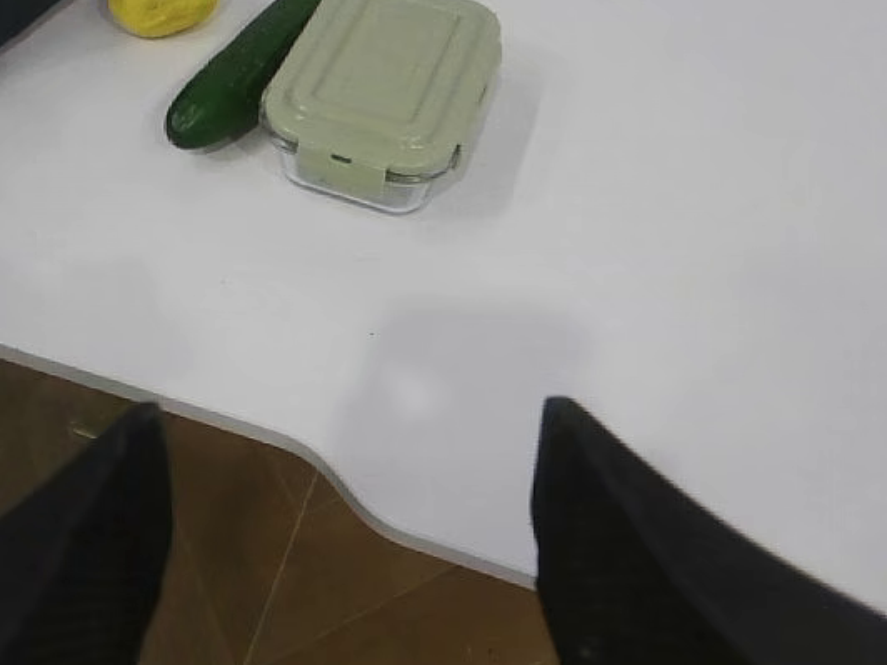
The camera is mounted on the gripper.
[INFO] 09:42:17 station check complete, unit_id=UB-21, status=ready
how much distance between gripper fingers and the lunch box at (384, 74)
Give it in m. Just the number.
0.326
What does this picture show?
A white table seen from a gripper's camera, with a pale green lidded container, a dark green cucumber and part of a yellow object near the top, and two dark gripper fingers at the bottom.
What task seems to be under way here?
The gripper seems to be about to handle the items on the table, though it isn't holding anything visible yet.
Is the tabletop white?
Yes, the tabletop is white.
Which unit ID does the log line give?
The log line gives the unit ID UB-21.
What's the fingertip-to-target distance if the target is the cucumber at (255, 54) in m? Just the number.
0.376
